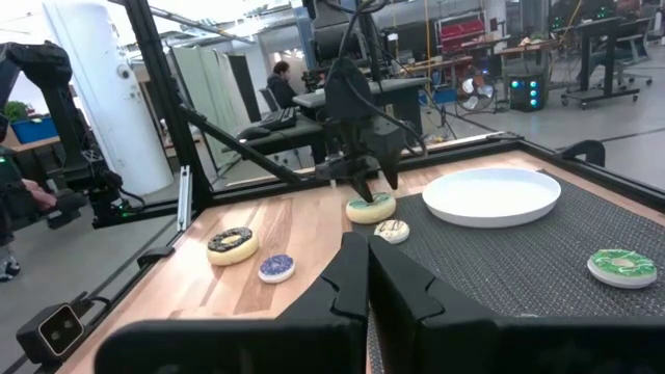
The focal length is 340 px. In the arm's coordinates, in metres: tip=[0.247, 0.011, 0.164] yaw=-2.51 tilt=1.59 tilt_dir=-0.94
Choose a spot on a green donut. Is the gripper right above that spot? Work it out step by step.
Green donut: at (621, 263)
Where the gripper would land: below the picture
Offset right in the picture ≈ 0.241 m
Offset up in the picture ≈ 0.182 m
Picture right, in the arm's axes = (cos(yaw), sin(yaw)) = (cos(-2.51), sin(-2.51)) = (-0.807, -0.590)
Picture up, in the arm's axes = (-sin(yaw), cos(yaw)) = (0.590, -0.807)
Move = offset right × picture right + offset up × picture up = 0.241 × (-0.807, -0.590) + 0.182 × (0.590, -0.807) = (-0.087, -0.289) m
Goal = tip + move = (0.247, 0.011) + (-0.087, -0.289) = (0.160, -0.278) m
Length of the move = √((-0.087)² + (-0.289)²) = 0.302 m
Lined up (within 0.02 m)? 0.302 ≥ 0.02, so no
